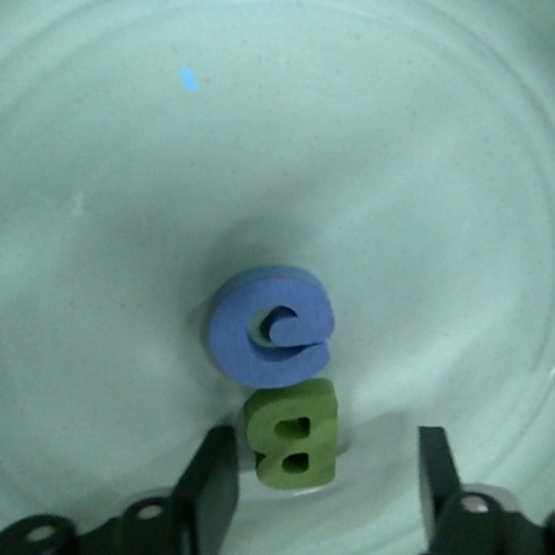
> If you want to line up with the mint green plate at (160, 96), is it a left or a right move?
Left.
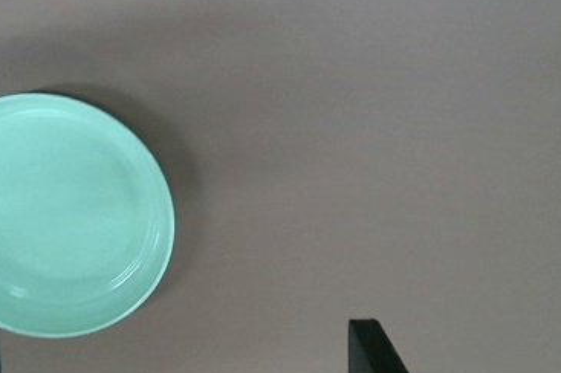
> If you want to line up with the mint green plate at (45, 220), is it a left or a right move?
Left.
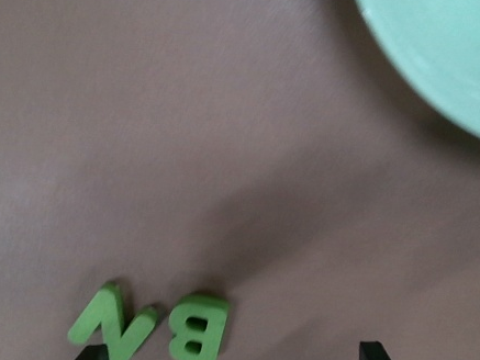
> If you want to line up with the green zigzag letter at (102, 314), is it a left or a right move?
Left.
